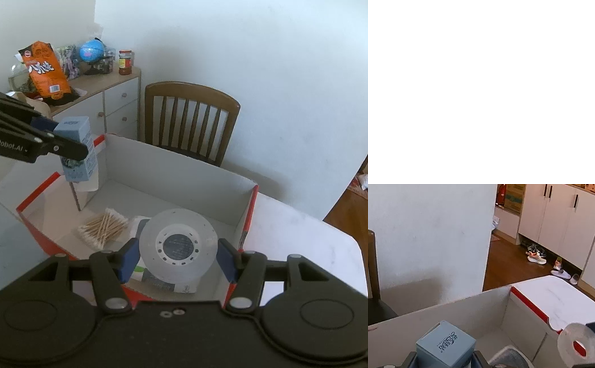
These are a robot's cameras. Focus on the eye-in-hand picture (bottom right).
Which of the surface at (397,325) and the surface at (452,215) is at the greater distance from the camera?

The surface at (452,215)

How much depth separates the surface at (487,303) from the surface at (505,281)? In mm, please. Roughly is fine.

1676 mm

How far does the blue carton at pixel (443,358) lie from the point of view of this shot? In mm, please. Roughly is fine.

118 mm

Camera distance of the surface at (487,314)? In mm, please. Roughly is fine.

377 mm

